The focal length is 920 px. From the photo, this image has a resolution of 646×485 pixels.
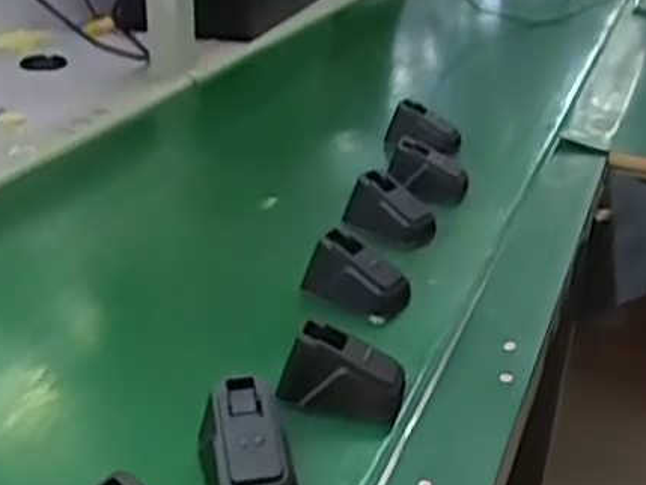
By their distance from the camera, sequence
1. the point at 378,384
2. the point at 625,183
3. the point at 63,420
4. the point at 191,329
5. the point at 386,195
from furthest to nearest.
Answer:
the point at 63,420 > the point at 191,329 > the point at 625,183 > the point at 386,195 > the point at 378,384

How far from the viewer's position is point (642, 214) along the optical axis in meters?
0.872

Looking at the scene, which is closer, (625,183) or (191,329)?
(625,183)

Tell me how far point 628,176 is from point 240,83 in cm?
44.6

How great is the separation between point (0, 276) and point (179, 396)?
11.05 inches

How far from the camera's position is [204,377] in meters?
1.199

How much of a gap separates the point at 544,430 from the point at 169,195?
522 mm

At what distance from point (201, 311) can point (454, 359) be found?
653 millimetres

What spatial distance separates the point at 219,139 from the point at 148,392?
412 millimetres

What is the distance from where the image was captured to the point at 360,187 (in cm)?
72.9

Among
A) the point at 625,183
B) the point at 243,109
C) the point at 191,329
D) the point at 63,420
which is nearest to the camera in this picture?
the point at 625,183

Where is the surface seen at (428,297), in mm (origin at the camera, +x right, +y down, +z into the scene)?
(73, 38, 633)

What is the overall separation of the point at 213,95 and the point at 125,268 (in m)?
0.256

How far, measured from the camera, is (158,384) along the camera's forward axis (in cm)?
126.2

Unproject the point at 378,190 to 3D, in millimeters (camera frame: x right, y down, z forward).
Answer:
(43, -40, 716)

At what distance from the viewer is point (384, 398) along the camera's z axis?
50.3 centimetres

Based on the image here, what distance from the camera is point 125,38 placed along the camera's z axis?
1.242 m

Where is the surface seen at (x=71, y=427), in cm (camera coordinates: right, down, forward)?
(-35.9, 26.4, 132.3)

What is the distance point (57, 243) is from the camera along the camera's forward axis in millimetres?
1155

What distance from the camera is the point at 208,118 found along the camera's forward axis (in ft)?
3.458

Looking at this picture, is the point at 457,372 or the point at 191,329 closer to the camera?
the point at 457,372

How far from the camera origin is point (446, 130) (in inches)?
35.15

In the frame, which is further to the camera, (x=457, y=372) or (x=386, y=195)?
(x=386, y=195)
